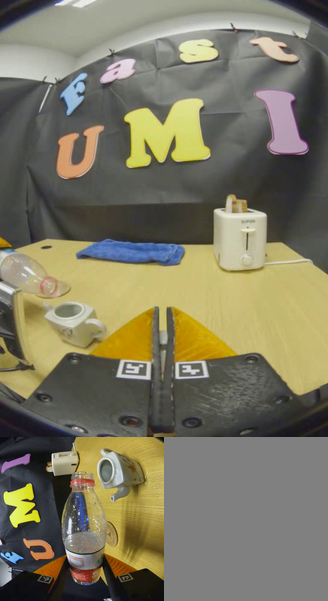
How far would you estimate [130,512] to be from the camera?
0.185 metres

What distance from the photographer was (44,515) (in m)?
0.590

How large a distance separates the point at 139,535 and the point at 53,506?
57.6 centimetres

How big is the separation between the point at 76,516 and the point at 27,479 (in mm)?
698

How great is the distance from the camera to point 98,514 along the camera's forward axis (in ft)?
0.310

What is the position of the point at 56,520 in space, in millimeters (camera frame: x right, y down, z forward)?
(-190, 8, 619)

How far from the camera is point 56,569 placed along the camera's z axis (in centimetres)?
8.9

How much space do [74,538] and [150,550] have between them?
178 mm

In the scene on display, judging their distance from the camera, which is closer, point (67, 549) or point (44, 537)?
point (67, 549)

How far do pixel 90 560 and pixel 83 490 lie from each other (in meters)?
0.100

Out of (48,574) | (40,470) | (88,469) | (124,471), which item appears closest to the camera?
(48,574)

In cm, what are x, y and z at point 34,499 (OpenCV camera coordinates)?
(-35.7, -17.3, 55.0)

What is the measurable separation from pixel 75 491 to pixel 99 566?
0.127 metres

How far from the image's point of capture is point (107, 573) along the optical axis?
8.4cm

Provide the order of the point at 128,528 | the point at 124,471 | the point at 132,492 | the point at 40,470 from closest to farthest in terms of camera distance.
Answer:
the point at 124,471, the point at 132,492, the point at 128,528, the point at 40,470

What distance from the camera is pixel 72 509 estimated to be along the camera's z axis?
0.300ft

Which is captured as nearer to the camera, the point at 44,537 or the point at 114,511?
the point at 114,511

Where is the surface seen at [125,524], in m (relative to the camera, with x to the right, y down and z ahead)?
(0.120, 0.015, 0.209)

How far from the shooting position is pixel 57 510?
0.609m

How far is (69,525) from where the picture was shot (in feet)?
0.306

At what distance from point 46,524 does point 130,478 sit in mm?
623

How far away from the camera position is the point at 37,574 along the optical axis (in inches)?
2.60

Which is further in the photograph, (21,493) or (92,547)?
(21,493)
